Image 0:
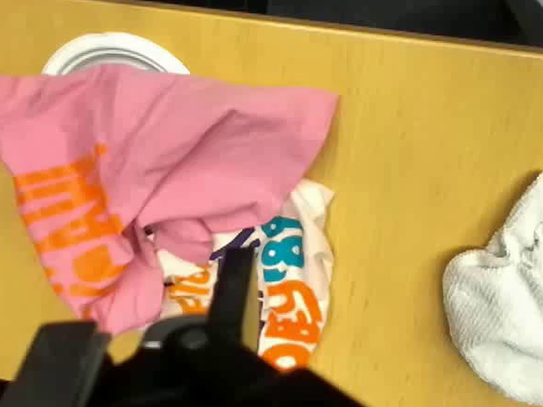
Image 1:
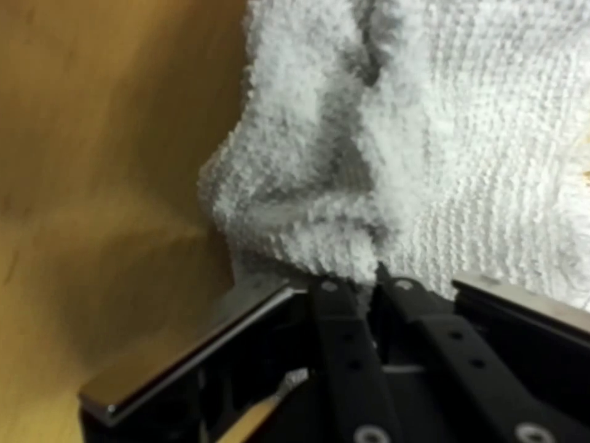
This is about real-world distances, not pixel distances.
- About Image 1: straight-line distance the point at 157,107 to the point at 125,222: 46mm.
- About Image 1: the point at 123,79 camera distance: 157mm.
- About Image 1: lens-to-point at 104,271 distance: 178mm.
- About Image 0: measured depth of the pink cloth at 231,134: 611mm.
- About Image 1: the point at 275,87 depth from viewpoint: 133mm.
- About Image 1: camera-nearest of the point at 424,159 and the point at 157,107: The point at 424,159.
